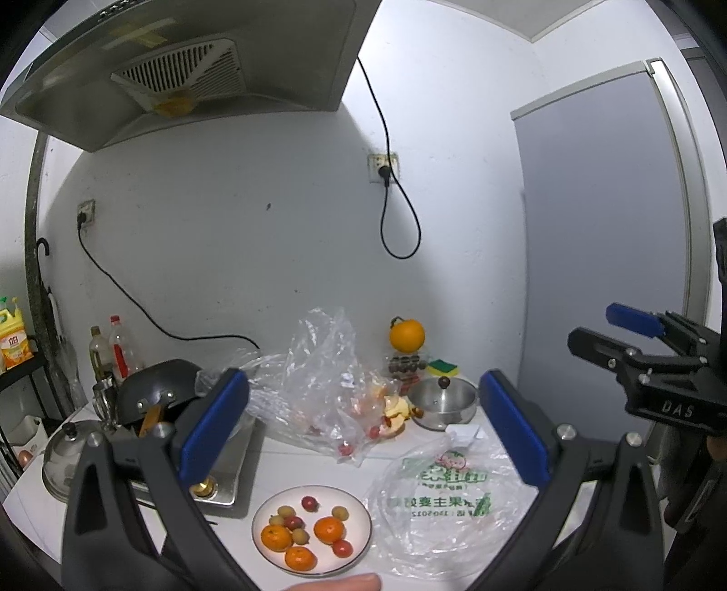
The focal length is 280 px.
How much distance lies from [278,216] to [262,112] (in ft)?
1.093

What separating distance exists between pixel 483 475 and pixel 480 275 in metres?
0.656

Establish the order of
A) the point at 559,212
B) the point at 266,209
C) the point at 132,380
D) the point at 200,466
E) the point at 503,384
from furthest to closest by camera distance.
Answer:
the point at 266,209 → the point at 559,212 → the point at 132,380 → the point at 503,384 → the point at 200,466

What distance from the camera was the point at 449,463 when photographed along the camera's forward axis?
42.3cm

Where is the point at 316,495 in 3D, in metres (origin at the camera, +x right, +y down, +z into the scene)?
(-0.074, 0.333, 0.367)

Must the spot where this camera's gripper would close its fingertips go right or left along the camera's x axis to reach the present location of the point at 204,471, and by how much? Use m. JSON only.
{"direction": "left", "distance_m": 0.050}

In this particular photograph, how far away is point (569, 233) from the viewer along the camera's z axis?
520mm

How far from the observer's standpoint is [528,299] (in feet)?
2.259

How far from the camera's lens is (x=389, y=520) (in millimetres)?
324

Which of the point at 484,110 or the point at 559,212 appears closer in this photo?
the point at 559,212

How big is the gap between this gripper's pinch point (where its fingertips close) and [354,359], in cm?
45.1

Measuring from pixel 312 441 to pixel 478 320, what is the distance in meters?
0.676

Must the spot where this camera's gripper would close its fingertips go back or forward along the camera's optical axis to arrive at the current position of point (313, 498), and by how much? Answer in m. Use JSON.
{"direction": "forward", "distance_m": 0.225}

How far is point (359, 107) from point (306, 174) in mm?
284

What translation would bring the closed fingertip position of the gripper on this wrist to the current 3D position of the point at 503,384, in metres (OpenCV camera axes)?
(0.056, 0.001, -0.036)

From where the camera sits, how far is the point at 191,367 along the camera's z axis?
57.6 cm

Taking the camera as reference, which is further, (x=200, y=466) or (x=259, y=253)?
(x=259, y=253)

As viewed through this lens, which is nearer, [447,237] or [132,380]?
[132,380]

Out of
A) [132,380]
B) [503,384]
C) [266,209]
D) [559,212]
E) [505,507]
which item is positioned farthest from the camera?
[266,209]

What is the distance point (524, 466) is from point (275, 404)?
557 mm

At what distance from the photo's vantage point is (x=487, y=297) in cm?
90.0

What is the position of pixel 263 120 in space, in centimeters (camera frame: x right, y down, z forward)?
(-28.6, -50.7, 66.2)

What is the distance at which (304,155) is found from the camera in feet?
2.318

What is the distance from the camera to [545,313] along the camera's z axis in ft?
2.067

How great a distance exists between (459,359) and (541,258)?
1.474 feet

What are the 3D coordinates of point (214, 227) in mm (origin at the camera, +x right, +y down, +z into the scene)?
(-407, -185, 679)

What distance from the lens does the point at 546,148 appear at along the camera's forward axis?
1.713 ft
